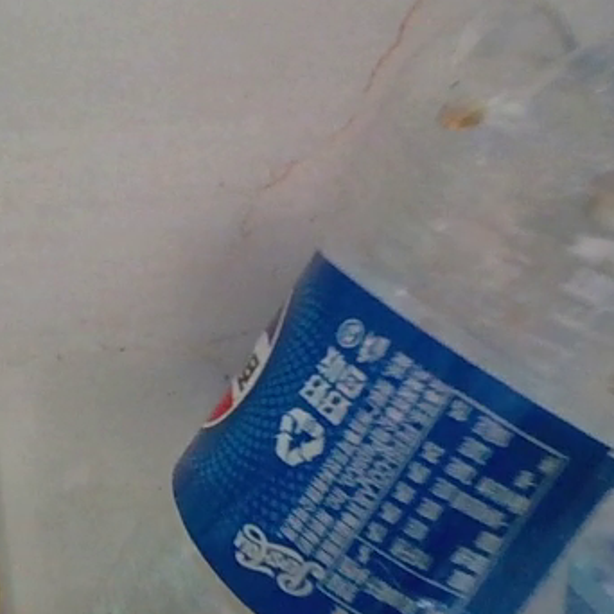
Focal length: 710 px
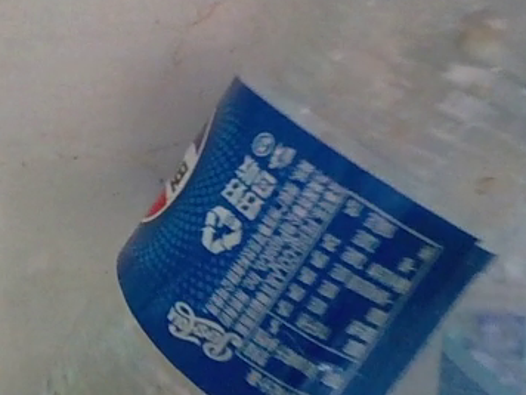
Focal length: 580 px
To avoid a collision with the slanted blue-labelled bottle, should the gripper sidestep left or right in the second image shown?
left
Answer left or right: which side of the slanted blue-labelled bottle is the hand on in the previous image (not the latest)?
left
